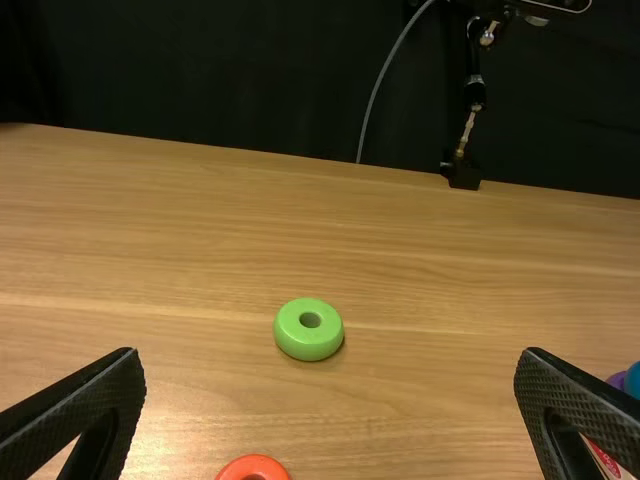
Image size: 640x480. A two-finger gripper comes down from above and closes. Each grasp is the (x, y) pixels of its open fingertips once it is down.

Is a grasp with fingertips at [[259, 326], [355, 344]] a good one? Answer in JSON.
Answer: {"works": true}

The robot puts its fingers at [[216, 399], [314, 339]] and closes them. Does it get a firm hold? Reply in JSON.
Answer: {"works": false, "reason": "finger_hits_object"}

